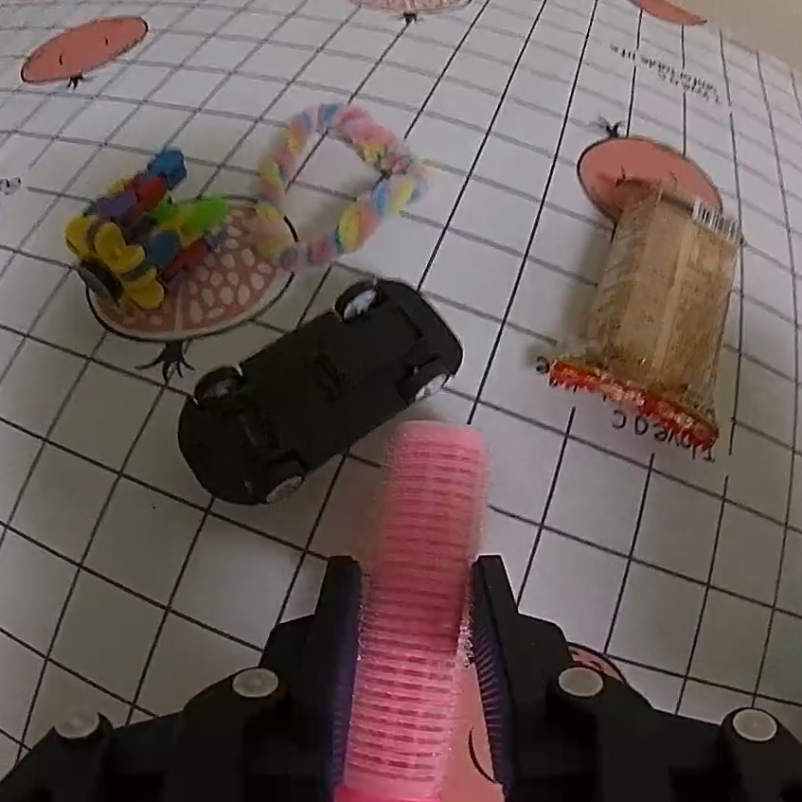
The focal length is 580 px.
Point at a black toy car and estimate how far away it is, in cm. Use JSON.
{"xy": [256, 426], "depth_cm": 13.7}
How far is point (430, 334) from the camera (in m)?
0.150
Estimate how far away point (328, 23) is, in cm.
23.7
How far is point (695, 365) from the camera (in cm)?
15.8
